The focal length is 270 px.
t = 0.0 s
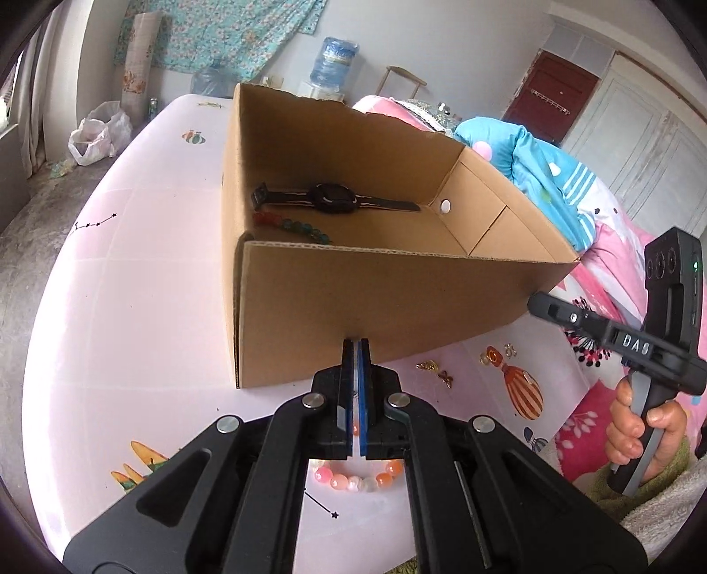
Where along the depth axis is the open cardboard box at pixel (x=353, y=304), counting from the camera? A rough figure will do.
Roughly 103 mm.
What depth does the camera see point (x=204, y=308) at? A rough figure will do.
Around 162 mm.
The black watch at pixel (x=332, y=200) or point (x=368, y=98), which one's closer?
The black watch at pixel (x=332, y=200), by the look of it.
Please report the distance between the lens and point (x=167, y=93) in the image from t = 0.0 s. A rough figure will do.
Close to 1150 mm.
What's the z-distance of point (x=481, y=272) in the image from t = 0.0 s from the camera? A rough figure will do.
That's 119 mm.
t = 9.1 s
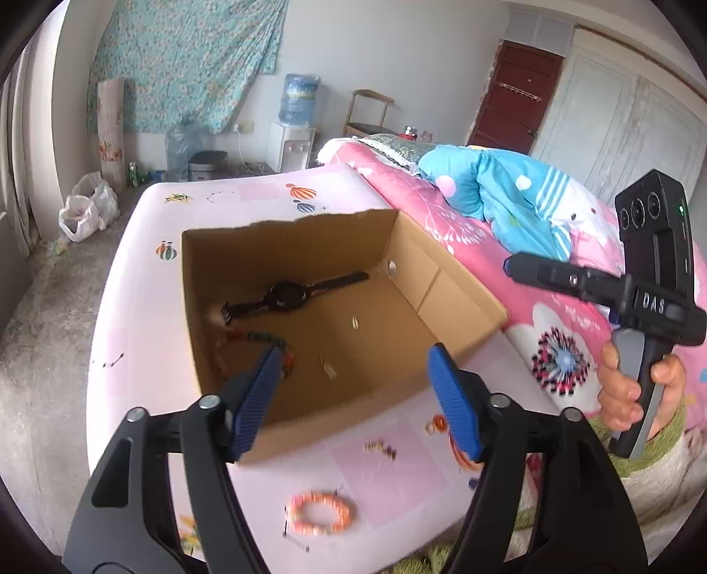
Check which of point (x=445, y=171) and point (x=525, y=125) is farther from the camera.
Looks like point (x=525, y=125).
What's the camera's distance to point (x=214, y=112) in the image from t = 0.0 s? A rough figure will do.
Roughly 386 mm from the viewpoint.
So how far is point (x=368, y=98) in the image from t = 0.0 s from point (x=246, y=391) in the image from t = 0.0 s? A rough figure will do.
Just about 964 mm.
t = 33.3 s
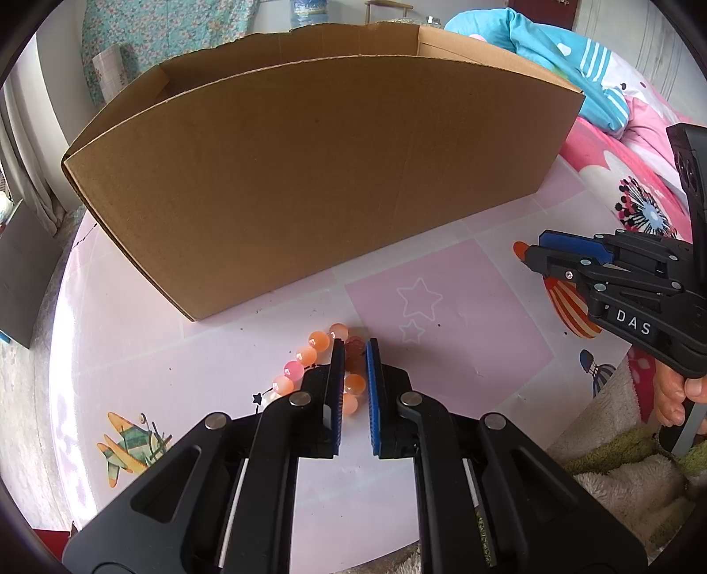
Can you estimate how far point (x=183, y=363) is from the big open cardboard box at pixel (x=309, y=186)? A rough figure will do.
Just about 113 mm.
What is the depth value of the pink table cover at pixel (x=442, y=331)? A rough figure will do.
The pink table cover at pixel (x=442, y=331) sits about 136 mm away.
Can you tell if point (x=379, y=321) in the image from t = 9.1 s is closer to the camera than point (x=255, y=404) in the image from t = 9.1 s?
No
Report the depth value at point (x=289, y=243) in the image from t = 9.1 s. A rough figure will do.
Approximately 324 mm.
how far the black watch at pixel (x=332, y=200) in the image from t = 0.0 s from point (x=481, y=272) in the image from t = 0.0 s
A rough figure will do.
approx 194 mm
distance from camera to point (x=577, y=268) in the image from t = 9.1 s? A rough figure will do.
Approximately 109 mm.
